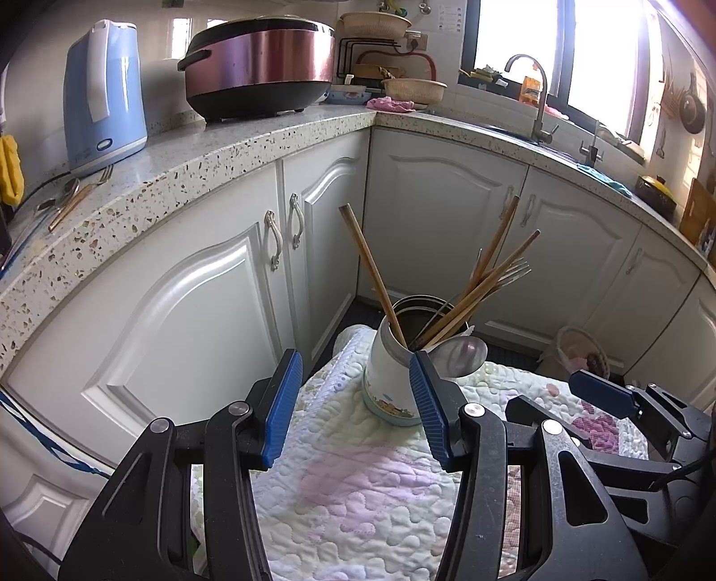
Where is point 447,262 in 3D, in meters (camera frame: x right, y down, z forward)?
(0.311, -0.101, 0.878)

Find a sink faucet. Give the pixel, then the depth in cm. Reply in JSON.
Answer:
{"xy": [541, 108], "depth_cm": 72.4}

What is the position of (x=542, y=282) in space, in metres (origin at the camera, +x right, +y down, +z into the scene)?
(0.628, -0.034, 0.768)

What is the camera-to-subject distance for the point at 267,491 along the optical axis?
22.0 cm

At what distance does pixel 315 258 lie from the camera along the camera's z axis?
0.625 meters

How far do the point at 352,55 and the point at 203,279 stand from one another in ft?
4.046

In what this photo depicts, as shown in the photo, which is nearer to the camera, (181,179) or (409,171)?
(181,179)

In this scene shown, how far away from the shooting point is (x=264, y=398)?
8.6cm

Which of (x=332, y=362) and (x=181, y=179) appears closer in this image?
(x=181, y=179)

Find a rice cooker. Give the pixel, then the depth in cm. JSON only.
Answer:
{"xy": [264, 67], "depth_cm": 34.9}

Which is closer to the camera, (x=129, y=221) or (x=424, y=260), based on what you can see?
(x=129, y=221)

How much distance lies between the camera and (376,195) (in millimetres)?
823

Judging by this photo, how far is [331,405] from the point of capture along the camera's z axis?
311 millimetres

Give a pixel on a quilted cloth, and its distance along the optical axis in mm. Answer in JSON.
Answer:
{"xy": [358, 482], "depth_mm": 240}

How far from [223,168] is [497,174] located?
26.91 inches

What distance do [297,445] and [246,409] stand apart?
0.768ft

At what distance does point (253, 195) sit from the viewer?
1.124 ft

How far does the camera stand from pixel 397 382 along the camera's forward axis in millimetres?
247

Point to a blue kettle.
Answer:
(103,93)

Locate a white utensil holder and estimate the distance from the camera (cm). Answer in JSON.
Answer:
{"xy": [387, 380], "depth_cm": 25.4}

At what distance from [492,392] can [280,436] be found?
1.109ft

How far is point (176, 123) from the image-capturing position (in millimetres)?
528

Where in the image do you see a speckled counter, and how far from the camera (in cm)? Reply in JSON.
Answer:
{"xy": [224, 151], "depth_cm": 24.1}
